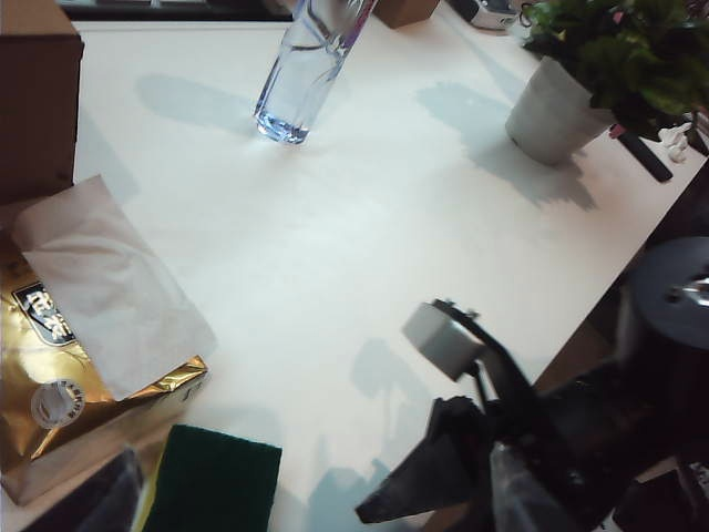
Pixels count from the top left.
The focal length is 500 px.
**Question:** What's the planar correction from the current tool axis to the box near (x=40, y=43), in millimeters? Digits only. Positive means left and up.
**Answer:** 135, 58

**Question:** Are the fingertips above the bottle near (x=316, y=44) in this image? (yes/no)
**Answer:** no

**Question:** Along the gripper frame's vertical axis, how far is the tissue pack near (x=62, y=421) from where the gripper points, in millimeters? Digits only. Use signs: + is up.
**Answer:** -103

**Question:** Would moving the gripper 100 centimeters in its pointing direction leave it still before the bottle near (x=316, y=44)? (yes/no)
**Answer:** no

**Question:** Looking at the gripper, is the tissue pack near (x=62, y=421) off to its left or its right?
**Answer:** left

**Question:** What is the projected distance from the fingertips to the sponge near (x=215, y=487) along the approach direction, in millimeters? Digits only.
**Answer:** 125

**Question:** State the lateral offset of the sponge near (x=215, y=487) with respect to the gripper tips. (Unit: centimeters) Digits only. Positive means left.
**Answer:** 7.6

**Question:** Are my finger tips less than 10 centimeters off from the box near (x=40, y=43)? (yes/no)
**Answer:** no

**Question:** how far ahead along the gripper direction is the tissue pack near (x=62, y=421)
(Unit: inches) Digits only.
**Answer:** 4.3

